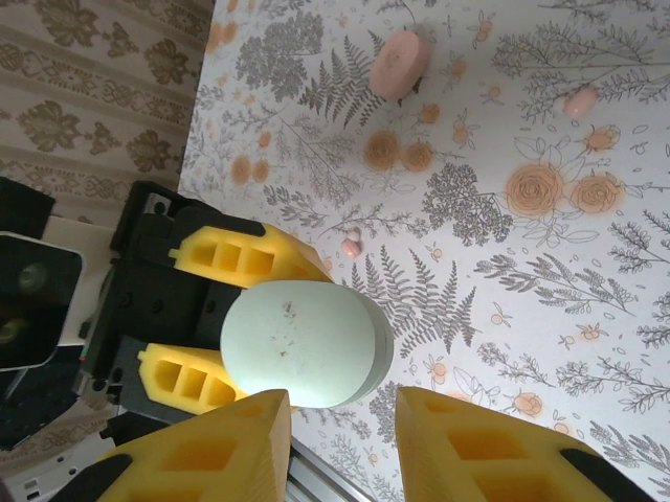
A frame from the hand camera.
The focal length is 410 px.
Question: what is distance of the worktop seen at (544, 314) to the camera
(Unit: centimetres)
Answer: The camera is 30cm from the worktop seen at (544, 314).

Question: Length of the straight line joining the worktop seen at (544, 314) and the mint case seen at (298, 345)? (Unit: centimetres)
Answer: 24cm or so.

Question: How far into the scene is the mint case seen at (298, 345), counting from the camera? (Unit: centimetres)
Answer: That's 13cm.

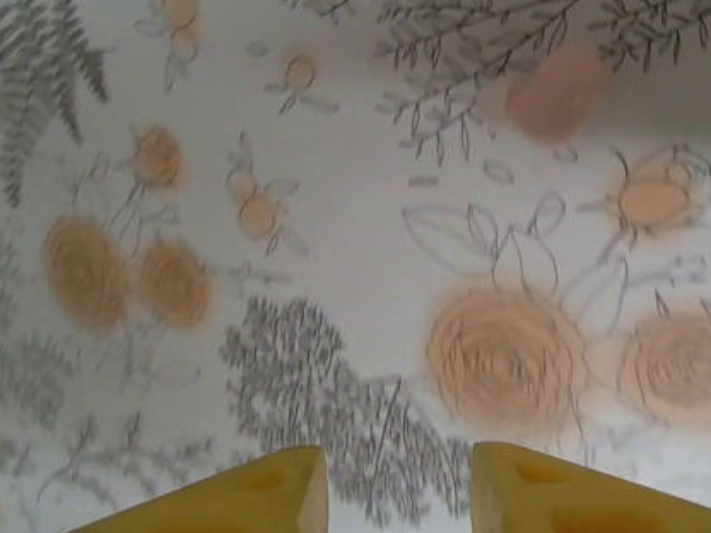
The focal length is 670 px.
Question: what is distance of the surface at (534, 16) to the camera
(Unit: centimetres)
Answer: The camera is 14cm from the surface at (534, 16).

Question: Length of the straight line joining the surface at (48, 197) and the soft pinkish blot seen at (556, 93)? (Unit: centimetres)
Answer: 17cm or so.

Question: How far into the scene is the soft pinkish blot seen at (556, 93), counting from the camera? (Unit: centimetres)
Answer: That's 14cm.

